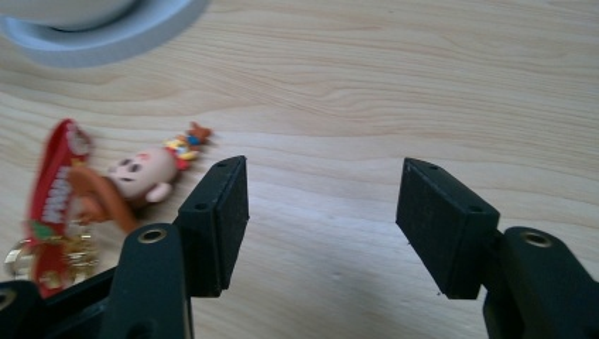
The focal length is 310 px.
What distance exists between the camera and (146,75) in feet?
0.703

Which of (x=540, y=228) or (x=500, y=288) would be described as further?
(x=540, y=228)

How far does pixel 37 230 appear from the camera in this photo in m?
0.128

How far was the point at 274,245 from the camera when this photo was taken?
0.143 meters

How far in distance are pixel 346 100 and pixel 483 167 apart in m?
0.084

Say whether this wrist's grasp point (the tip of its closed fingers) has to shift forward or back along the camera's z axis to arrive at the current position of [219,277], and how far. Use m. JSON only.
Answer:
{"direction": "back", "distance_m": 0.039}

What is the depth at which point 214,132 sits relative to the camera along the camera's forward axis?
0.598 feet

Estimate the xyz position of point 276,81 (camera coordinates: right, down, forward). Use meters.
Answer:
(-0.015, -0.058, 0.202)

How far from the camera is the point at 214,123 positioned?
186 millimetres

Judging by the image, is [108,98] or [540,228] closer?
[540,228]

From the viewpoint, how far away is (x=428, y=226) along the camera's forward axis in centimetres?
8.2

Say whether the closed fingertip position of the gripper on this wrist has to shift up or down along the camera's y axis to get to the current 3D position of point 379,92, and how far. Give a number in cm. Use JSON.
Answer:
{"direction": "up", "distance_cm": 5.4}

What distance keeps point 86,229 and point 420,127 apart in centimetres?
18.5

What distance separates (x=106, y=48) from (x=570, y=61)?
310 millimetres

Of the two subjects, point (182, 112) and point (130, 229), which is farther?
point (182, 112)

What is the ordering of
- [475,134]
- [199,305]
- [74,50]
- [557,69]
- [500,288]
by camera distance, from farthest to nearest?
1. [74,50]
2. [557,69]
3. [475,134]
4. [199,305]
5. [500,288]

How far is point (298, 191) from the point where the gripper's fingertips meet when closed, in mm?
46

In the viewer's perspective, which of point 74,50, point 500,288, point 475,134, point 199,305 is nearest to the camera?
point 500,288

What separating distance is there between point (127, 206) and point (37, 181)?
5.1cm

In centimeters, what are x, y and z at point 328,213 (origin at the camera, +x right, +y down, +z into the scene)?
(1.4, 2.2, 14.9)

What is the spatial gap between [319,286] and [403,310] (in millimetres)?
35

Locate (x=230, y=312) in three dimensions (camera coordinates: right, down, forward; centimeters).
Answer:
(-2.8, 6.0, 12.8)

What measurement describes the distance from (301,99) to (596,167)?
0.522ft

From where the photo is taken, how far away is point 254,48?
22.2cm

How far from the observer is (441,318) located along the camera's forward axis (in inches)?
4.79

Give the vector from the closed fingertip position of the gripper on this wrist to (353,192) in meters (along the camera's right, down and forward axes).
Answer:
(0.019, 0.005, 0.042)

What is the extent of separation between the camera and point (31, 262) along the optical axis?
0.125 m
